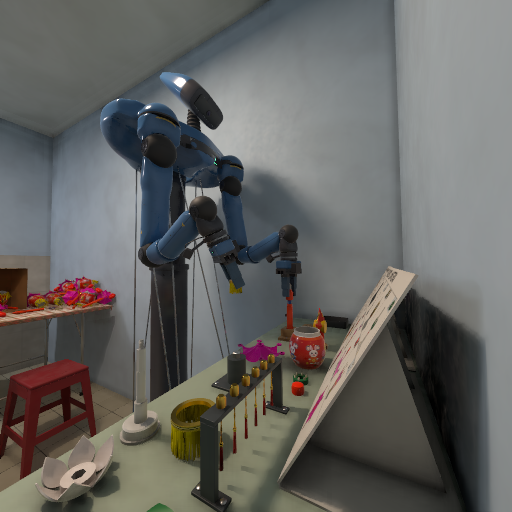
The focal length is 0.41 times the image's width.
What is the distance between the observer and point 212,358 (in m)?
1.438

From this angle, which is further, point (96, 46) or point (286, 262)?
point (96, 46)

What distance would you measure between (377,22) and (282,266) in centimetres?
121.0

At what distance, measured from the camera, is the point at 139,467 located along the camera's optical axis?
1.020 feet

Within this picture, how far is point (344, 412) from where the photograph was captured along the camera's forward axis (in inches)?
12.74

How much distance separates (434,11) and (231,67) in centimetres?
143.4

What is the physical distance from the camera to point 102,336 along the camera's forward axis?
2.055 metres

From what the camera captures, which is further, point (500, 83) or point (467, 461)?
point (467, 461)

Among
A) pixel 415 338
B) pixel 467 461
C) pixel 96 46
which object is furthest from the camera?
pixel 96 46

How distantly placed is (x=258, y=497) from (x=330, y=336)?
2.157 ft

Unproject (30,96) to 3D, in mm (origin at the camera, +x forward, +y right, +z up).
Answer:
(2029, -2016, 1426)

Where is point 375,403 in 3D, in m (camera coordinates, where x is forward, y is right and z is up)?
(0.306, 0.161, -0.199)

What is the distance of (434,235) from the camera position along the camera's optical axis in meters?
0.380

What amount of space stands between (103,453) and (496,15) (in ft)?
2.024

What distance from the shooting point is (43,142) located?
8.552 feet

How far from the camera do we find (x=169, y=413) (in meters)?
0.424

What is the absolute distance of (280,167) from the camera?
4.089 feet

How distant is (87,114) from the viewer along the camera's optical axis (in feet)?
7.471

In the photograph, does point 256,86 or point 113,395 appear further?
point 113,395

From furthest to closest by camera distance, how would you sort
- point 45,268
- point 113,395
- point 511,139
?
point 45,268, point 113,395, point 511,139

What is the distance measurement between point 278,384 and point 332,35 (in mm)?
1550

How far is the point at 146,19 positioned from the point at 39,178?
7.214 ft

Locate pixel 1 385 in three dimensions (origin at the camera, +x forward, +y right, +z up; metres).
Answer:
(2.067, -2.319, -1.180)
